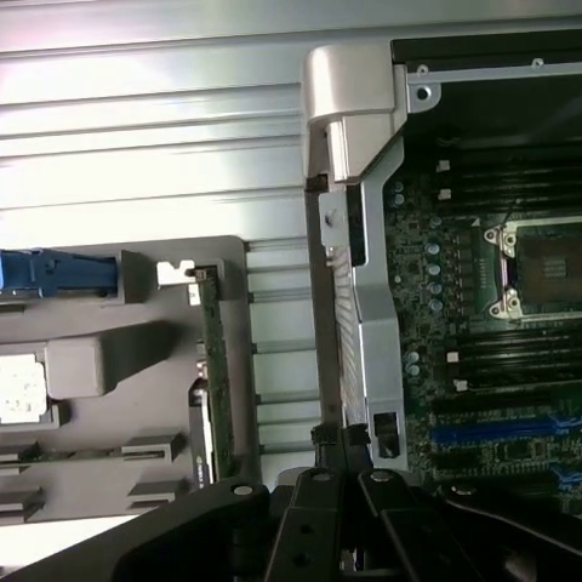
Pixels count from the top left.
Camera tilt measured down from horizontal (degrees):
85°
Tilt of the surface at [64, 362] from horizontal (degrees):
1°
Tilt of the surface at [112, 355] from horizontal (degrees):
82°
